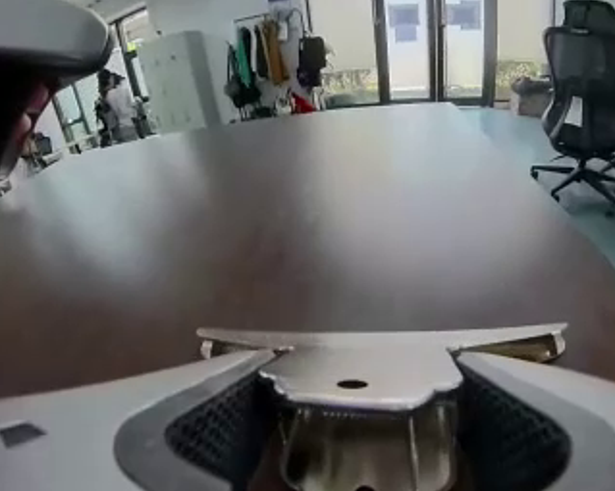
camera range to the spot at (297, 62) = 3.32 metres.
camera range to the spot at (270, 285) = 0.21 metres.
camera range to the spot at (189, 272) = 0.25 metres.
